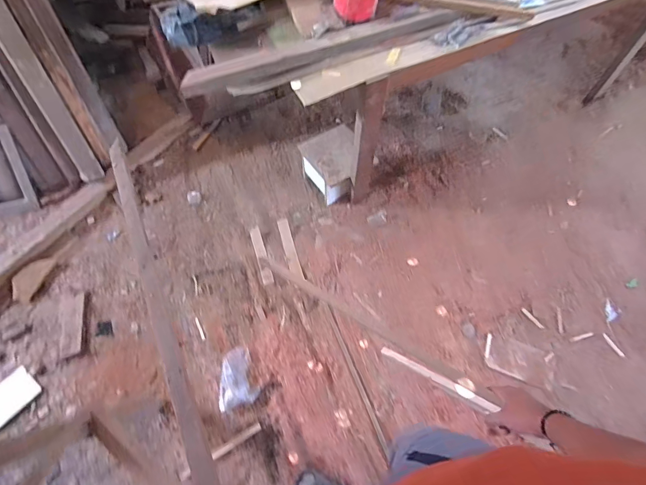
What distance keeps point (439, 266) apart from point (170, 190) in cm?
134.8

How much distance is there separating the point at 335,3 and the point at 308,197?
815 millimetres

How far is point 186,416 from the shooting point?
0.713m

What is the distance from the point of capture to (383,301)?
159.4 cm

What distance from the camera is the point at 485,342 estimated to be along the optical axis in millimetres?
1512

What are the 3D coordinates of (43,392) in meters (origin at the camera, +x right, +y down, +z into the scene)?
(-1.052, 0.566, 1.417)

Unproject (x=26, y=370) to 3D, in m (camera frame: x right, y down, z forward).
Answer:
(-1.159, 0.501, 1.469)

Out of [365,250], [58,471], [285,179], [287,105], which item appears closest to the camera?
[58,471]

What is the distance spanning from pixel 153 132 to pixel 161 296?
955 millimetres

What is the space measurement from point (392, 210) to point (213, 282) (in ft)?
2.935

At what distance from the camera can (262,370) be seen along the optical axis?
57.96 inches

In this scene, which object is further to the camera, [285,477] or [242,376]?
[242,376]

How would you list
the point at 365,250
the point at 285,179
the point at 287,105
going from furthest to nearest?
the point at 287,105 > the point at 285,179 > the point at 365,250

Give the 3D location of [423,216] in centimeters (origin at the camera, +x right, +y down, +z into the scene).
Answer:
(47.4, -12.1, 177.6)

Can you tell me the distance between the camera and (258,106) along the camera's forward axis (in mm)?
2075

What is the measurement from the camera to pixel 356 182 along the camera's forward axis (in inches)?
65.77

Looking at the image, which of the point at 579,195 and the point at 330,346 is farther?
the point at 579,195

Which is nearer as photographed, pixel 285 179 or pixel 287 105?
pixel 285 179

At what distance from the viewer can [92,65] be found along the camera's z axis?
7.124ft

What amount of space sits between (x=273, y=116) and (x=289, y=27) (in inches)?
29.38

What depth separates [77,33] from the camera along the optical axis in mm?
2040

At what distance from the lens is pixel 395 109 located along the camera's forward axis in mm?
2122

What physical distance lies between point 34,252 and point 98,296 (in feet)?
1.353
